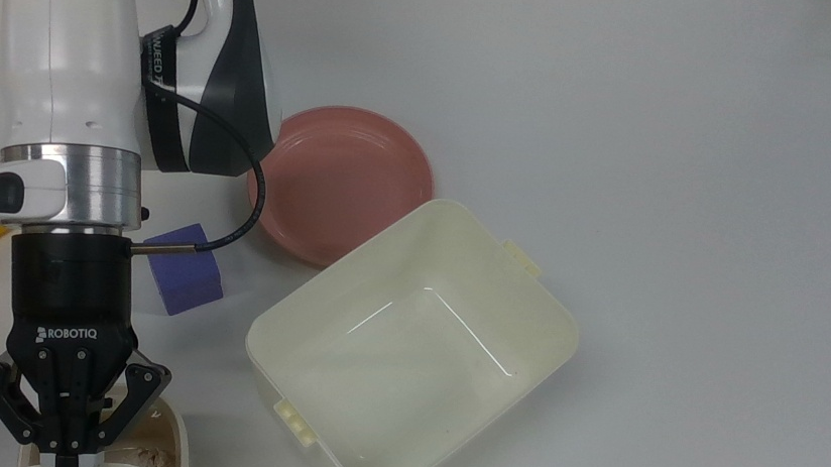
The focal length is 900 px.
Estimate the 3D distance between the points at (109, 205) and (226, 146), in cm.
11.9
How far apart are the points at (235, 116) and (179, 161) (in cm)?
6.1
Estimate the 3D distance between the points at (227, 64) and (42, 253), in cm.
18.9
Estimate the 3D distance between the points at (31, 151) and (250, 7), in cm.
20.5
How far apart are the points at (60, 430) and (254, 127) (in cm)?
24.7
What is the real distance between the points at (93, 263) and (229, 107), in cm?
15.4
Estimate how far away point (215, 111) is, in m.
0.62
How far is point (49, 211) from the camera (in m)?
0.54
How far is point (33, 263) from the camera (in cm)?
54.9
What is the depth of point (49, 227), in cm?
55.3
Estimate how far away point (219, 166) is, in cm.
65.7
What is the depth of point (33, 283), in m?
0.55
